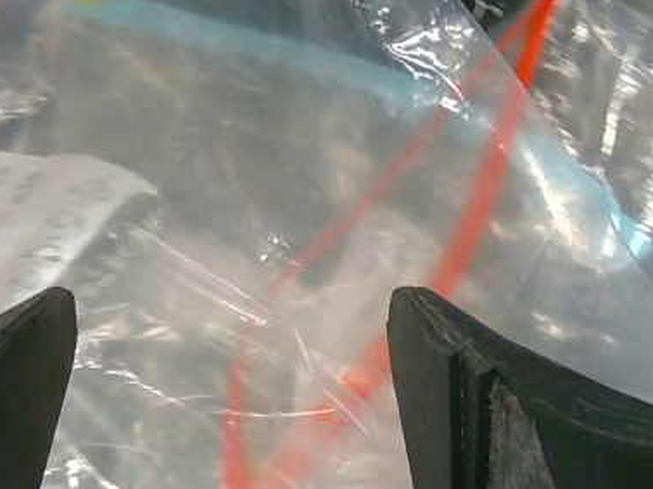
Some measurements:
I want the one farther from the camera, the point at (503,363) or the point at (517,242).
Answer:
The point at (517,242).
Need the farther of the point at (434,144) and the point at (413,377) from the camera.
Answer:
The point at (434,144).
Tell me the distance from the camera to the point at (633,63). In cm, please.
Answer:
25.9 cm.
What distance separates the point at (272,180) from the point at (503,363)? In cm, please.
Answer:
20.1 cm.
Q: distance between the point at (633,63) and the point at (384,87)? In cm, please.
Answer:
9.2 cm.
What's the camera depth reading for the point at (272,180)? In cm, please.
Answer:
29.1 cm.
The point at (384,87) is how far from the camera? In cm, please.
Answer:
27.6 cm.
